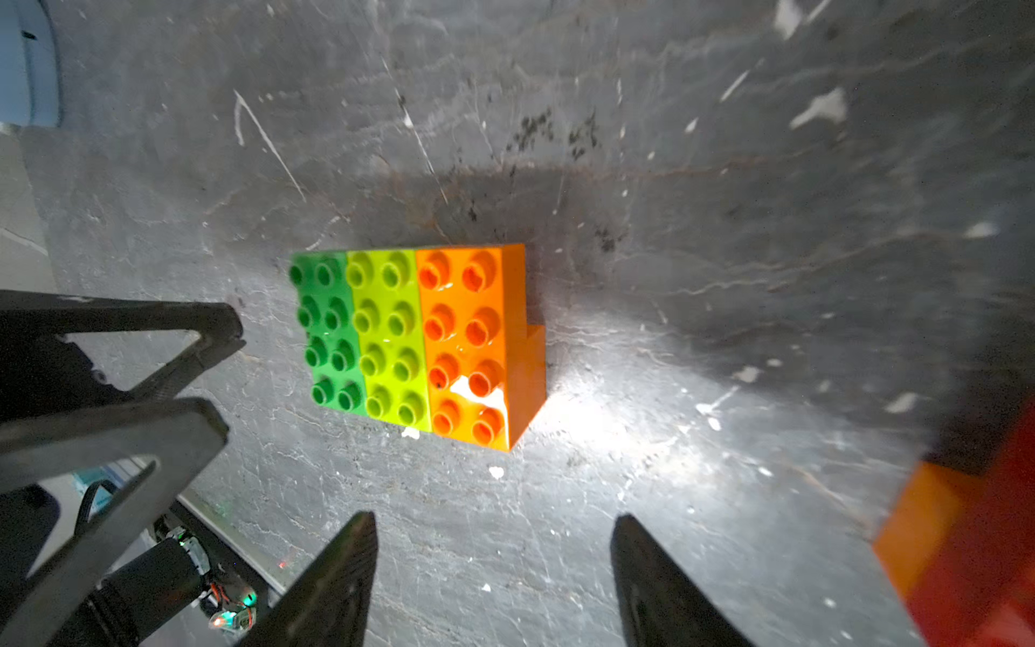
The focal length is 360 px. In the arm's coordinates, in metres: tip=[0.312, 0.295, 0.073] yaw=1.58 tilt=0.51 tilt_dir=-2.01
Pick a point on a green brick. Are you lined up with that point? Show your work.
Green brick: at (383, 273)
Spot straight below the gripper: (572, 417)
Offset right in the picture ≈ -0.056 m
Offset up in the picture ≈ 0.058 m
Picture right, in the arm's axes = (cos(yaw), sin(yaw)) = (cos(1.58), sin(1.58)) = (-0.009, 1.000)
Picture up, in the arm's axes = (-sin(yaw), cos(yaw)) = (-1.000, -0.009)
Move = offset right · picture right + offset up · picture up = -0.056 · (-0.009, 1.000) + 0.058 · (-1.000, -0.009) = (-0.057, -0.057) m
New position = tip + move = (0.312, 0.295) + (-0.057, -0.057) = (0.255, 0.238) m
Length of the move = √((-0.057)² + (-0.057)²) = 0.081 m
Lined up (within 0.02 m)? 0.081 ≥ 0.02, so no
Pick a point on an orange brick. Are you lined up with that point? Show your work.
Orange brick: at (483, 346)
Spot straight below the gripper: (572, 417)
Offset right in the picture ≈ -0.019 m
Offset up in the picture ≈ 0.038 m
Picture right, in the arm's axes = (cos(yaw), sin(yaw)) = (cos(1.58), sin(1.58)) = (-0.009, 1.000)
Picture up, in the arm's axes = (-sin(yaw), cos(yaw)) = (-1.000, -0.009)
Move = offset right · picture right + offset up · picture up = -0.019 · (-0.009, 1.000) + 0.038 · (-1.000, -0.009) = (-0.038, -0.019) m
New position = tip + move = (0.312, 0.295) + (-0.038, -0.019) = (0.274, 0.276) m
Length of the move = √((-0.038)² + (-0.019)²) = 0.042 m
Lined up (within 0.02 m)? 0.042 ≥ 0.02, so no
